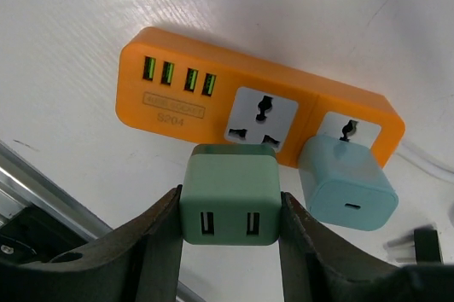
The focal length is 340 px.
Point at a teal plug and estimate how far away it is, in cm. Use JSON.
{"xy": [347, 190], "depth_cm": 15.7}
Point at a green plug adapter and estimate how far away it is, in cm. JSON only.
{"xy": [229, 198], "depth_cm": 12.7}
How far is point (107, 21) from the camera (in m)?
0.186
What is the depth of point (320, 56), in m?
0.195
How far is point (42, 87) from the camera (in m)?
0.206
